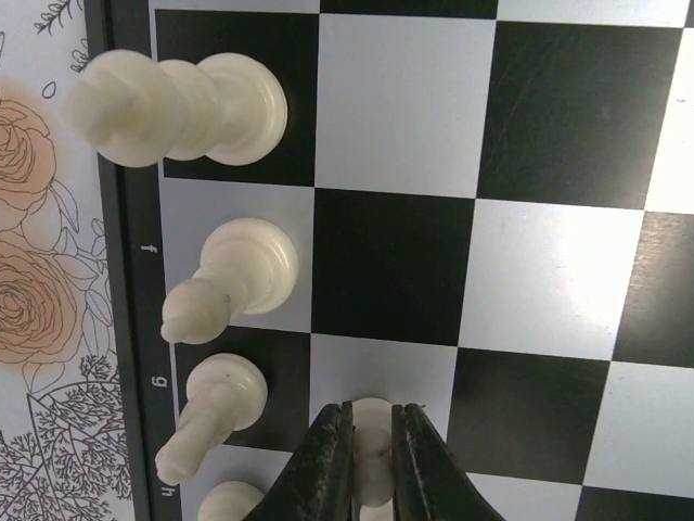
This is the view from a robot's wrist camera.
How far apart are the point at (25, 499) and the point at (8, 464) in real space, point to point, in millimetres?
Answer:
about 13 mm
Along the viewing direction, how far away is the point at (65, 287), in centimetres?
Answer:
about 12.8 cm
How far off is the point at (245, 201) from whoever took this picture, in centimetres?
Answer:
about 9.7 cm
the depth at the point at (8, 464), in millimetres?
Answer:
about 148 mm
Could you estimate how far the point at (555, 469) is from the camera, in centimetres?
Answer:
about 10.4 cm
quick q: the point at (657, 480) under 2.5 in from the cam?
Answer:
no
